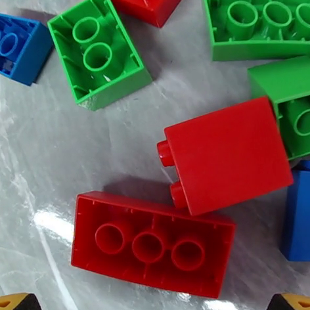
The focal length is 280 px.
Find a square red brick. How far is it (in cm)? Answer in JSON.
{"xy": [229, 155], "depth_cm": 9.0}
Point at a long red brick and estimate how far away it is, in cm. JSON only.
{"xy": [152, 243], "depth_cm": 11.0}
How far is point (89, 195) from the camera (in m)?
0.112
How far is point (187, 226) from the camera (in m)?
0.112
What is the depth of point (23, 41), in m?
0.120
